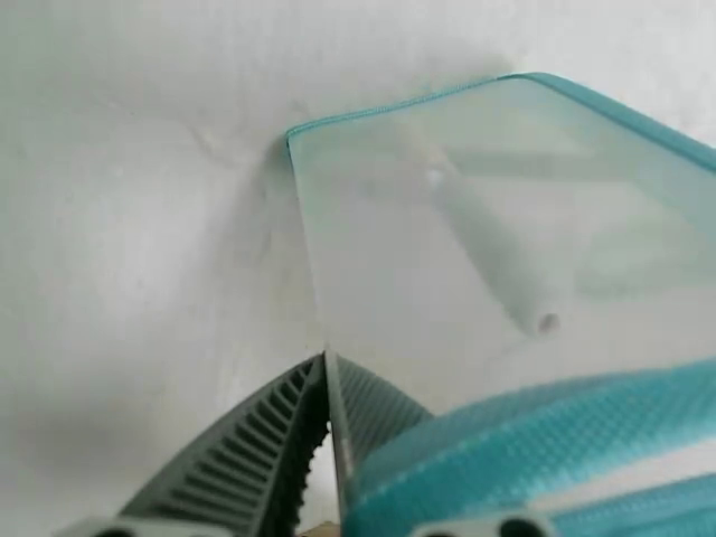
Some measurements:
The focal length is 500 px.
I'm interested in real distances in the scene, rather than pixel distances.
The distance of pixel (292,188) from pixel (223,184) is about 1.3 inches.
The distance of pixel (489,39) from the pouch at (369,224) is about 4.1 inches.
The distance of pixel (67,64) from pixel (129,401) is about 6.7 inches.
The distance of pixel (96,153) from pixel (109,118) is about 0.7 inches.
Pixel (96,153) lies at roughly 9.7 inches from the camera.
From where the picture was taken, the pouch at (369,224) is about 8.5 inches away.
Relative to the camera, pixel (489,39) sits at a depth of 9.2 inches.
